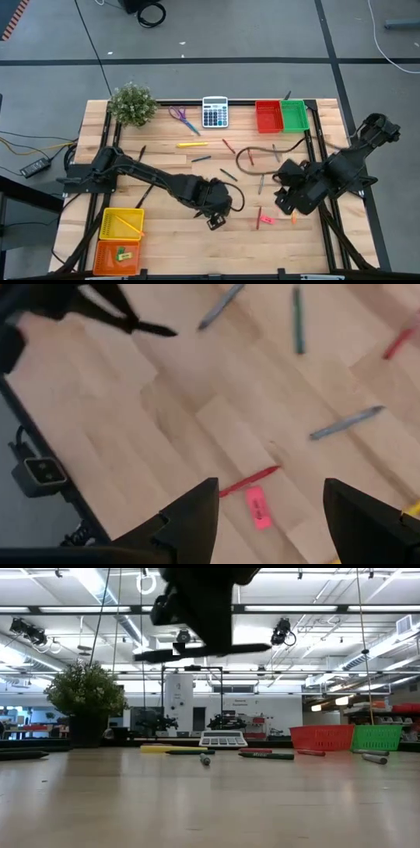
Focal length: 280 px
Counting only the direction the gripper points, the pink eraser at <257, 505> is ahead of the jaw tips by 19.4 centimetres.
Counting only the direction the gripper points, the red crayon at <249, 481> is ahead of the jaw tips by 20.8 centimetres.
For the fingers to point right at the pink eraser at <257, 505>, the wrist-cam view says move down.
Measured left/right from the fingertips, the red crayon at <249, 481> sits 0.9 centimetres to the left.
